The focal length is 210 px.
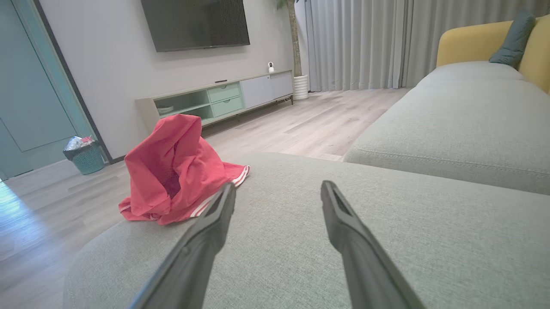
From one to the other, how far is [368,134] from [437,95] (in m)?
0.492

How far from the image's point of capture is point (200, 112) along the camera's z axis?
87.09 inches

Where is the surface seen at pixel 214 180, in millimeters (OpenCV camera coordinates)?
(-105, 15, 367)

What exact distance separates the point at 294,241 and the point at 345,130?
1686 millimetres

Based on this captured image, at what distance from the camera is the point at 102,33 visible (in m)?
1.712

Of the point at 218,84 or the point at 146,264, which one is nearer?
the point at 146,264

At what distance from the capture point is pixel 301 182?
1.255 ft

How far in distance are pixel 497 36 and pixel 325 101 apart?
1.802 meters

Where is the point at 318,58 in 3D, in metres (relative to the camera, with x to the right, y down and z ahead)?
(0.786, -2.066, 3.811)

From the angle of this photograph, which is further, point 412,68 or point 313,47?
point 313,47

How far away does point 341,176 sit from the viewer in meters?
0.382

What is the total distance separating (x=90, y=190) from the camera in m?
1.506

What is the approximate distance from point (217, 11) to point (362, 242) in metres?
2.996

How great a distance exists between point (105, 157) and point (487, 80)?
2.823 metres

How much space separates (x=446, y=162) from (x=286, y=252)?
440 millimetres

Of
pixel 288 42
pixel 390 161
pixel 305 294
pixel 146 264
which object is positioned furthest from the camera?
pixel 288 42

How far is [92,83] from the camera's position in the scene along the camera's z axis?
5.696ft

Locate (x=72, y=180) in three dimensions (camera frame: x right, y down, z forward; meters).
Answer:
(-1.737, 0.070, 1.759)

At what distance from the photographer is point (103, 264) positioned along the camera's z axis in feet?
0.990

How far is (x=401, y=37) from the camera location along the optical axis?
2.898 meters

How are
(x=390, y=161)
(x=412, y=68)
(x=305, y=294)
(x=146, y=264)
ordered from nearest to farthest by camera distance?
1. (x=305, y=294)
2. (x=146, y=264)
3. (x=390, y=161)
4. (x=412, y=68)

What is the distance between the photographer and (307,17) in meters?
3.626
